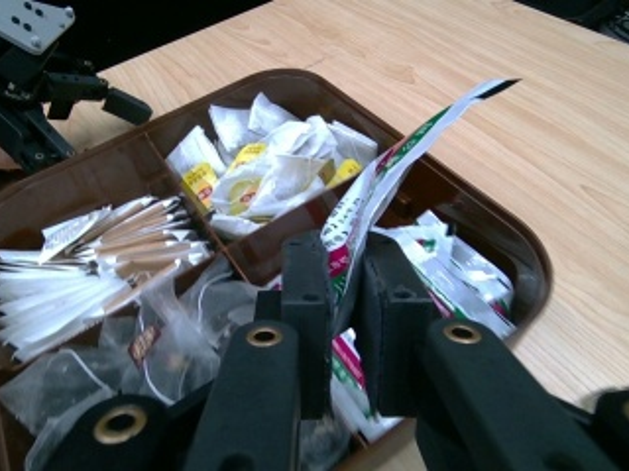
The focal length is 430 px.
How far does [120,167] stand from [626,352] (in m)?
0.333

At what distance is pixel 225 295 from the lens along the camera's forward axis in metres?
0.210

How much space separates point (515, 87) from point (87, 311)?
0.380 m

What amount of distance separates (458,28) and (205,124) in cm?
30.2

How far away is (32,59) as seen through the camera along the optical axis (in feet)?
0.956

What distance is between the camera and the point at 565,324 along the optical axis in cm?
24.6

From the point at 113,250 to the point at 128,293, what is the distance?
41mm

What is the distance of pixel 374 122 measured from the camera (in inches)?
10.85

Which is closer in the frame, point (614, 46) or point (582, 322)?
point (582, 322)

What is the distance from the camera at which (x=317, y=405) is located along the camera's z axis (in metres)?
0.077

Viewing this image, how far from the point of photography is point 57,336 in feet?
0.691

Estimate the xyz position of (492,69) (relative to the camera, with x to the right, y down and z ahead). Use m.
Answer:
(0.165, -0.155, 0.401)

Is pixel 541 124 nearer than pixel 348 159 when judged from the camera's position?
No

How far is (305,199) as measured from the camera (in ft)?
0.831

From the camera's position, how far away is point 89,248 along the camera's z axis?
0.841 ft

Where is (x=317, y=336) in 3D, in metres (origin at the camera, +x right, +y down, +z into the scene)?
(0.000, 0.018, 0.075)

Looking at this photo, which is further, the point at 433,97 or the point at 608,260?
the point at 433,97

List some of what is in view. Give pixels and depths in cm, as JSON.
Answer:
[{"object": "tabletop", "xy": [592, 148], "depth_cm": 32.8}, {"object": "brown divided tray", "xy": [61, 185], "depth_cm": 28.7}]
